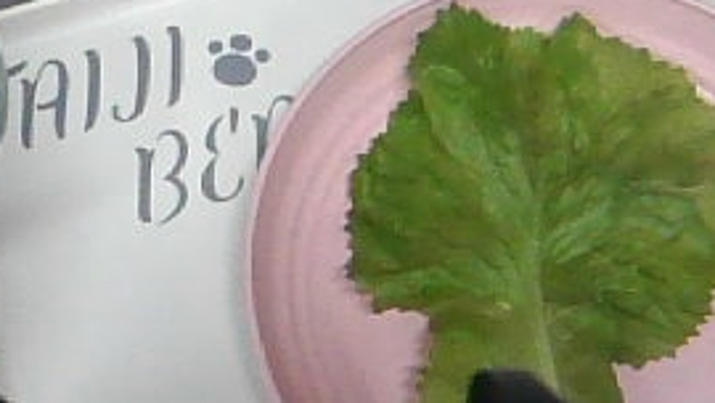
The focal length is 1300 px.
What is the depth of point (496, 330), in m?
0.378
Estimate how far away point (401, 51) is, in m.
0.422
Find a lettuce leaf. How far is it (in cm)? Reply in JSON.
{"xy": [552, 194], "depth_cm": 39.6}
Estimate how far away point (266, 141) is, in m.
0.429
